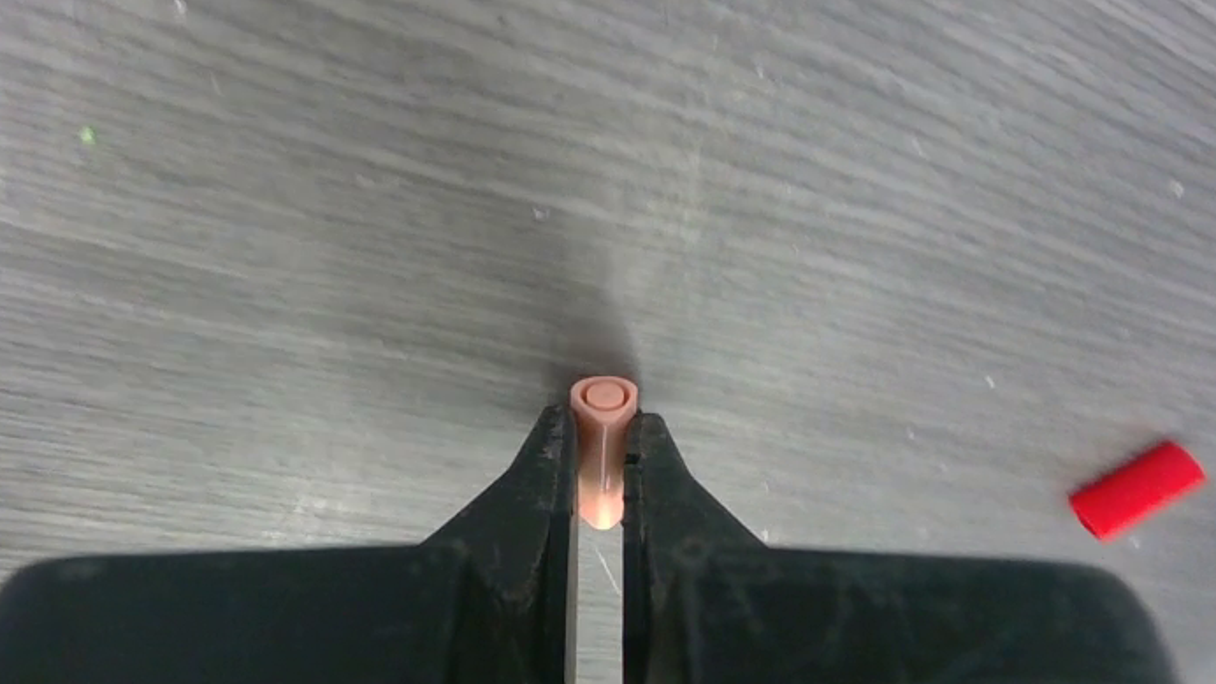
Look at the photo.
### When the red cap located at column 1160, row 475 is pulled away from the salmon pink pen cap located at column 601, row 396, which side of the red cap located at column 1160, row 475 goes first, left or right?
right

### Which direction, left or right as seen in the image, should the red cap located at column 1160, row 475 be nudged to get it closer to the salmon pink pen cap located at column 601, row 396?
left

